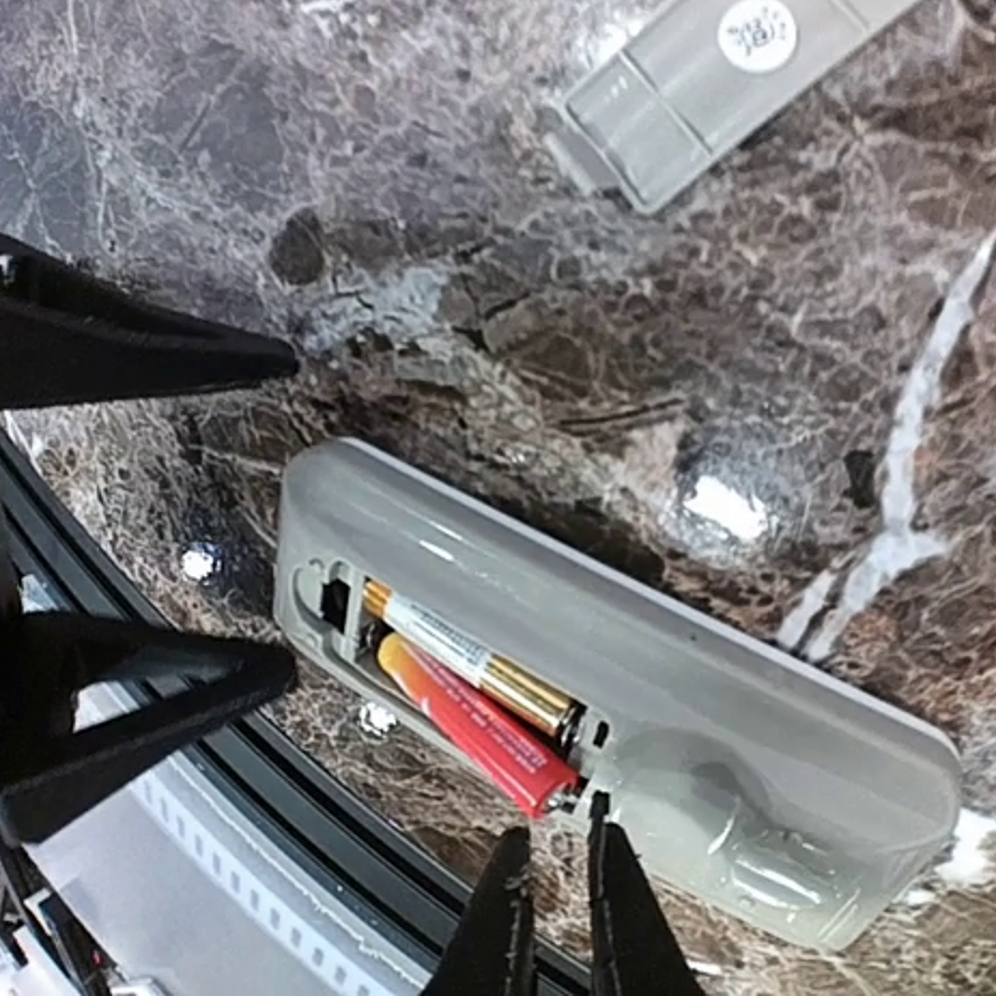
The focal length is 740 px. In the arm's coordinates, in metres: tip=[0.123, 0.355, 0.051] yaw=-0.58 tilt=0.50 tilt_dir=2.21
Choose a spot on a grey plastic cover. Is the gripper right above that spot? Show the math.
Grey plastic cover: pixel (773, 790)
Where the gripper would land: (607, 794)
Gap right in the picture ≈ 0.025 m
Gap up in the picture ≈ 0.009 m
Picture right, in the arm's axes = (cos(yaw), sin(yaw)) = (cos(-0.58), sin(-0.58)) = (0.836, -0.548)
Picture up, in the arm's axes = (-sin(yaw), cos(yaw)) = (0.548, 0.836)
Move = gap right · picture right + gap up · picture up = 0.025 · (0.836, -0.548) + 0.009 · (0.548, 0.836) = (0.026, -0.006) m
Goal = tip + move = (0.123, 0.355) + (0.026, -0.006) = (0.149, 0.349) m
Distance to move = √(0.026² + (-0.006)²) = 0.027 m
Lined up (within 0.02 m)? 0.027 ≥ 0.02, so no
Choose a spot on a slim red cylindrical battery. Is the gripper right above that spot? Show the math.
Slim red cylindrical battery: pixel (515, 758)
Where the gripper would land: (607, 794)
Gap right in the picture ≈ -0.015 m
Gap up in the picture ≈ 0.003 m
Picture right, in the arm's axes = (cos(yaw), sin(yaw)) = (cos(-0.58), sin(-0.58)) = (0.836, -0.548)
Picture up, in the arm's axes = (-sin(yaw), cos(yaw)) = (0.548, 0.836)
Move = gap right · picture right + gap up · picture up = -0.015 · (0.836, -0.548) + 0.003 · (0.548, 0.836) = (-0.011, 0.011) m
Goal = tip + move = (0.123, 0.355) + (-0.011, 0.011) = (0.112, 0.366) m
Distance to move = √((-0.011)² + 0.011²) = 0.016 m
Lined up (within 0.02 m)? 0.016 < 0.02, so yes
